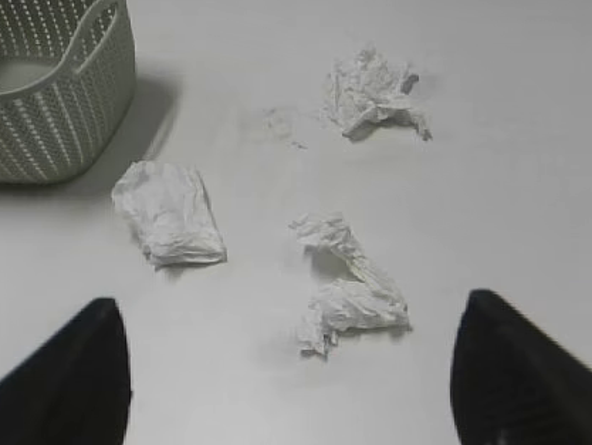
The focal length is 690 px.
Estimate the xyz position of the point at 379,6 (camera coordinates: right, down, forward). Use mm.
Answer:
(68, -176, 563)

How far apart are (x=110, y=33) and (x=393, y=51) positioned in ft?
0.69

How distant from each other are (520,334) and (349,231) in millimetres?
284

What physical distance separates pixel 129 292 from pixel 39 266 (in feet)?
0.21

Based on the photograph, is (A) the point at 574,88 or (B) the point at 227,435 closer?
(B) the point at 227,435

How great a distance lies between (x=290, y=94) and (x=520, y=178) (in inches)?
6.88

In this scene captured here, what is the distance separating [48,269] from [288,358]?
16.3 centimetres

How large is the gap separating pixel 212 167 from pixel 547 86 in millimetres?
236

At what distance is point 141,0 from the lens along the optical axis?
613mm

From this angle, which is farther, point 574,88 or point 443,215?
point 574,88

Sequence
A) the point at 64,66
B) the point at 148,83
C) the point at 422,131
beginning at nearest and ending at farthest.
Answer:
the point at 64,66 → the point at 422,131 → the point at 148,83

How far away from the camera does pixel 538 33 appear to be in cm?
51.5

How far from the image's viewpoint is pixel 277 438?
0.34m

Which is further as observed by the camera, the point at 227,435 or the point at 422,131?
the point at 422,131

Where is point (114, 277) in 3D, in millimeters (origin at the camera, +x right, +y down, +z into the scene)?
(-107, 33, 413)

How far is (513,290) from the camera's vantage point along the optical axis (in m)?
0.38

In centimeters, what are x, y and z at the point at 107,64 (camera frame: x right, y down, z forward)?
(-11.7, -9.8, 43.0)

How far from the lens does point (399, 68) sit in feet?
1.66

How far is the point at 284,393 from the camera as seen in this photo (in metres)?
0.35

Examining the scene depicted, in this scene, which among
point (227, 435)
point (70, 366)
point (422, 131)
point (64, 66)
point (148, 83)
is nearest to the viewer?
point (70, 366)

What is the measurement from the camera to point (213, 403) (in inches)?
13.90

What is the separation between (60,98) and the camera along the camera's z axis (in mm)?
409

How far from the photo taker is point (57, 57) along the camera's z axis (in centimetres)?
55.6
